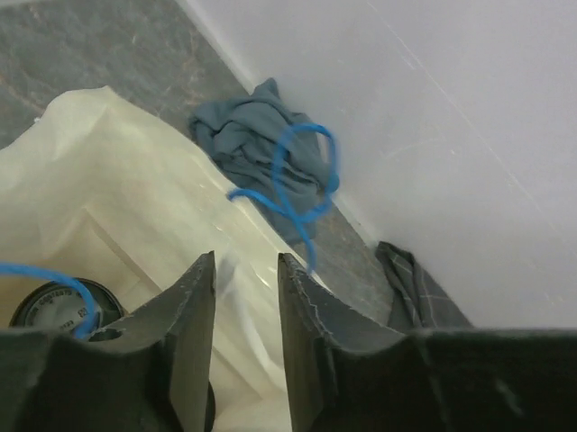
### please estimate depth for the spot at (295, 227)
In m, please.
It's about 0.567 m away.

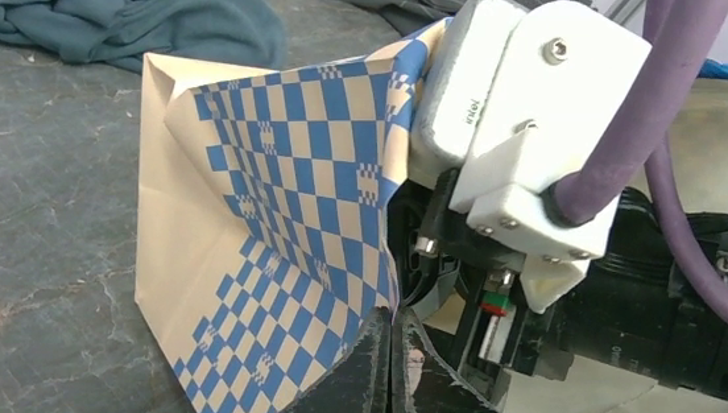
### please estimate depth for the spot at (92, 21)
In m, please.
It's about 0.443 m away.

